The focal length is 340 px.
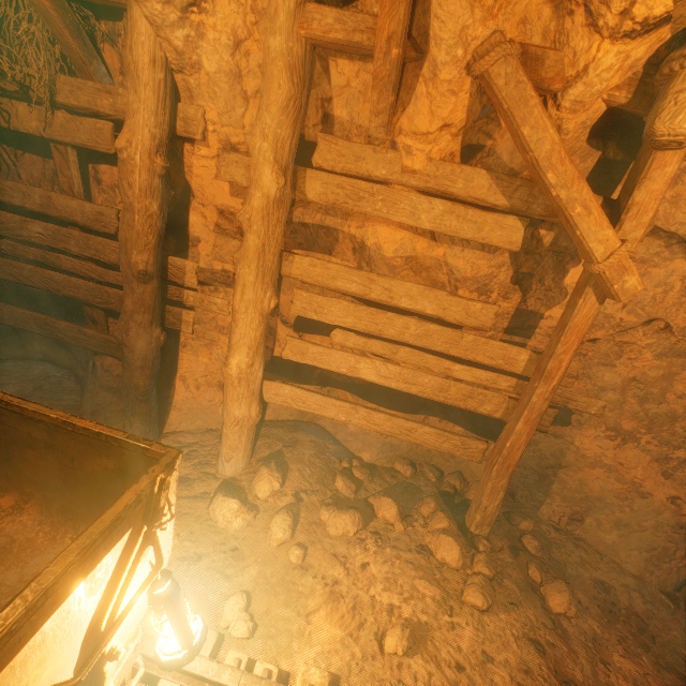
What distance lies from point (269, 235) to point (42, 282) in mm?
2733

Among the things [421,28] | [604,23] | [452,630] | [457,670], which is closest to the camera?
[604,23]

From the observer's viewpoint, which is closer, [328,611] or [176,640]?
[176,640]

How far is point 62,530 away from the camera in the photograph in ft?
6.29

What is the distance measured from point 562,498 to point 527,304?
7.37 ft

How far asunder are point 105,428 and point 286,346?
6.11 feet

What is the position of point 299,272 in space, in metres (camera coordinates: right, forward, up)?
(-0.40, 3.16, 0.65)

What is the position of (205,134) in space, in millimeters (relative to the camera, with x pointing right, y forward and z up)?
(-1194, 2973, 1807)

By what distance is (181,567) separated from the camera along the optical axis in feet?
8.82

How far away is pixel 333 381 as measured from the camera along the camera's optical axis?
171 inches

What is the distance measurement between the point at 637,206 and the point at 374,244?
1.92m

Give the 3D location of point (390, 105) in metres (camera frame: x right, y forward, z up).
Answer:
(0.35, 2.51, 1.74)

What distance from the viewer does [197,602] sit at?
2.54 meters

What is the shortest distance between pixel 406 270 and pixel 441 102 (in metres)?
1.35

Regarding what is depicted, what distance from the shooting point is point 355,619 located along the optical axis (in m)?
2.59

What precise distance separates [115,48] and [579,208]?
407cm

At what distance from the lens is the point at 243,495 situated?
3432 mm

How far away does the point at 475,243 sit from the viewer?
10.1ft

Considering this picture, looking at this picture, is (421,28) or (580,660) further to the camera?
(580,660)

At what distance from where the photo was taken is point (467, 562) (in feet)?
10.4

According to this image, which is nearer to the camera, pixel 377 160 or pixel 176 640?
pixel 176 640

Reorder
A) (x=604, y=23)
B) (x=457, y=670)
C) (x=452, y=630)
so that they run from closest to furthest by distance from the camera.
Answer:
(x=604, y=23) → (x=457, y=670) → (x=452, y=630)

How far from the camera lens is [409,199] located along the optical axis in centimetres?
281
